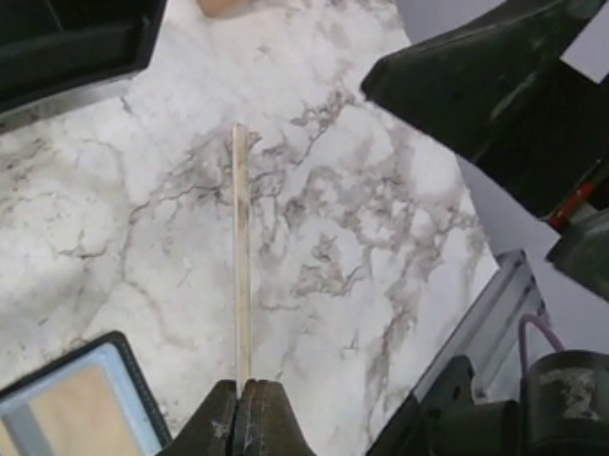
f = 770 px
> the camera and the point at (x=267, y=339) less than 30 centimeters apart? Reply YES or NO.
NO.
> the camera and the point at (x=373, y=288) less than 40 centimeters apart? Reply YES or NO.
NO.
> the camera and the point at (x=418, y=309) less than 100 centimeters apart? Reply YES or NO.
YES.
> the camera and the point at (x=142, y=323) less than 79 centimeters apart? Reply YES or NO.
YES.
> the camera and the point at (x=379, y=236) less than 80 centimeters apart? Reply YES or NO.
YES.
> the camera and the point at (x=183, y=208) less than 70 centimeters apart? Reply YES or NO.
YES.
